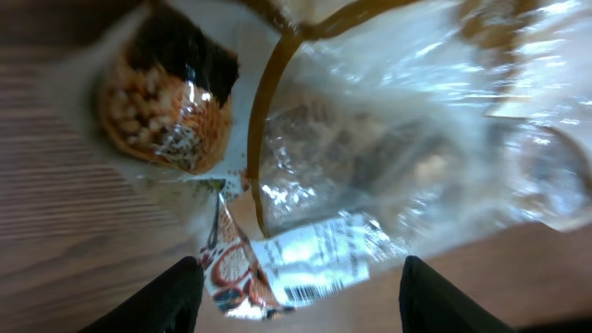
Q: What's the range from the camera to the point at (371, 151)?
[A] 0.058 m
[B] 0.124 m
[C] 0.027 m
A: B
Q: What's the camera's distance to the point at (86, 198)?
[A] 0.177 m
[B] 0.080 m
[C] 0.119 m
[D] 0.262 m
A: C
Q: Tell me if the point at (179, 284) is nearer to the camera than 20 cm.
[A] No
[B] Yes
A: B
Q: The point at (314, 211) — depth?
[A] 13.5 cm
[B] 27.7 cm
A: A
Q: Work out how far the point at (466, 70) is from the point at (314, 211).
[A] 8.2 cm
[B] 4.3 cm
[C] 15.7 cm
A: A
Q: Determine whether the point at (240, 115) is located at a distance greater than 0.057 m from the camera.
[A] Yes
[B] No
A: A
